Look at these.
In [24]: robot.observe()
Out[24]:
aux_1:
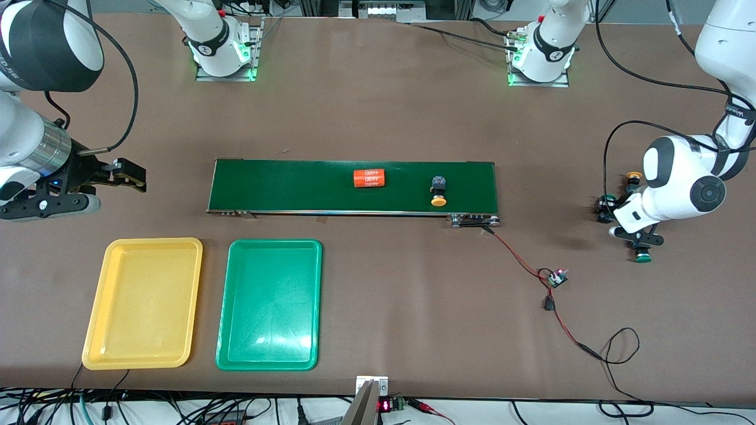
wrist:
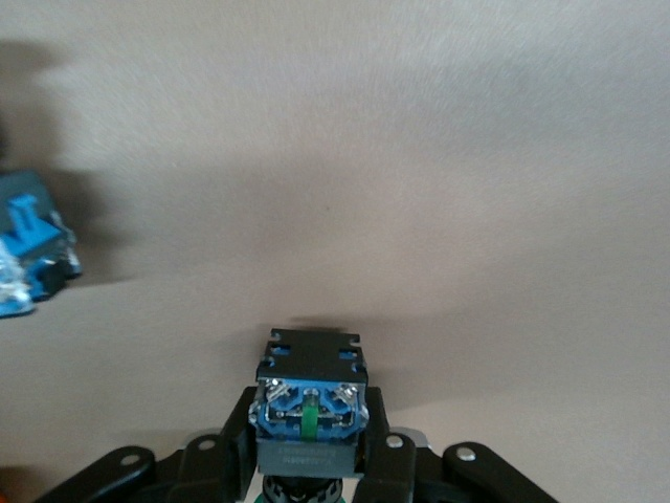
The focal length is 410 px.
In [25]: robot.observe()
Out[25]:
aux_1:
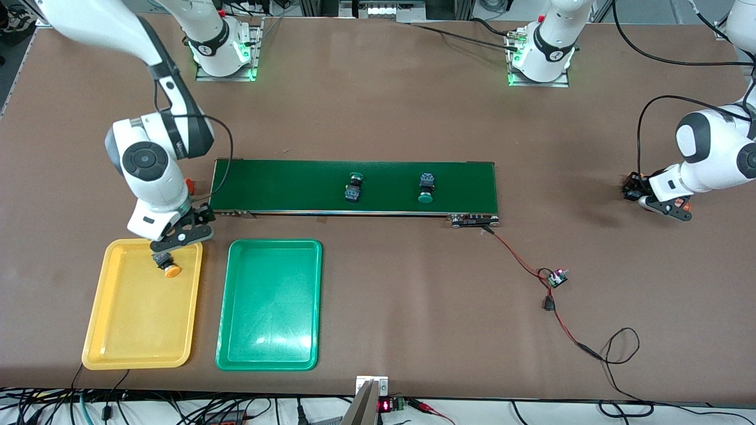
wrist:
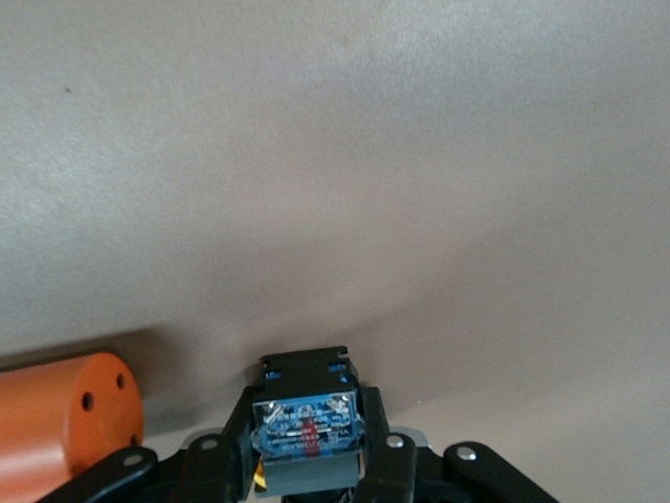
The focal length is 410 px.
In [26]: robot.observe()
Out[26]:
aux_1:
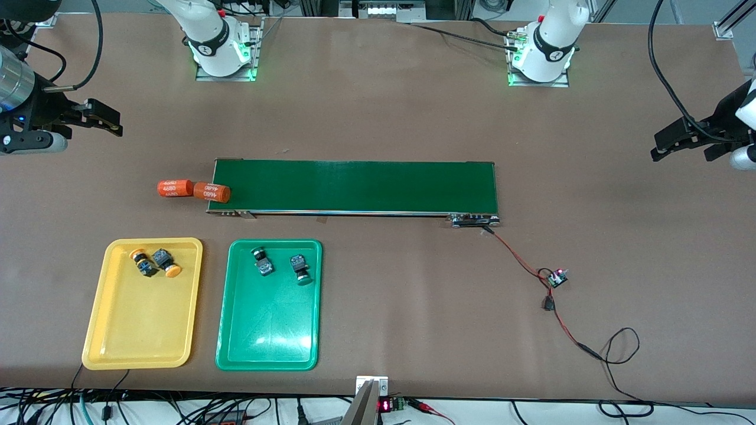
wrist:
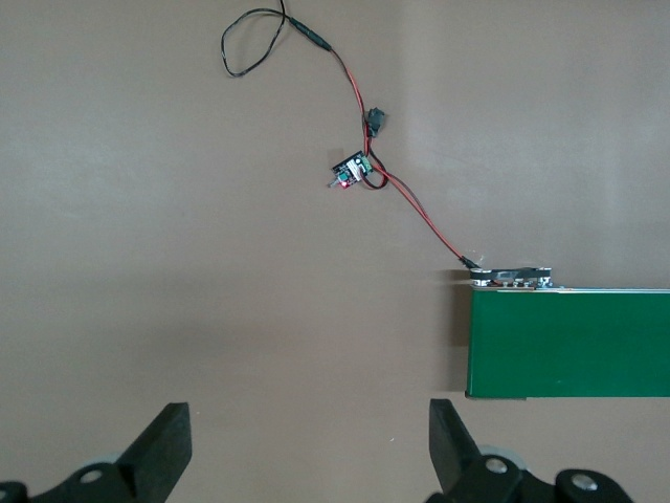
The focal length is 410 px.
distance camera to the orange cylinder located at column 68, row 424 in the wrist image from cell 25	11 centimeters.
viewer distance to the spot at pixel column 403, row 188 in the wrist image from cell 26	59 centimeters.
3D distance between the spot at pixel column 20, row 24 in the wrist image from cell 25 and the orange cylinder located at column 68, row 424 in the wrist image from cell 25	12 centimeters.
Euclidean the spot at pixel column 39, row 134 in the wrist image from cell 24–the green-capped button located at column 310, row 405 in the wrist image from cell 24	12 centimeters.
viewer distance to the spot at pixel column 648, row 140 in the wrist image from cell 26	59 centimeters.
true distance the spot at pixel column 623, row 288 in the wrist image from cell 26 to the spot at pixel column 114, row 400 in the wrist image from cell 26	80 centimeters.
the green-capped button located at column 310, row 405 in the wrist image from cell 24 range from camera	12 centimeters.
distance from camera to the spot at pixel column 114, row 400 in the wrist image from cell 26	62 centimeters.
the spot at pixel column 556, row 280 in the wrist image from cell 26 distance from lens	61 centimeters.
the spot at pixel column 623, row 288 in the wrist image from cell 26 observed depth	61 centimeters.
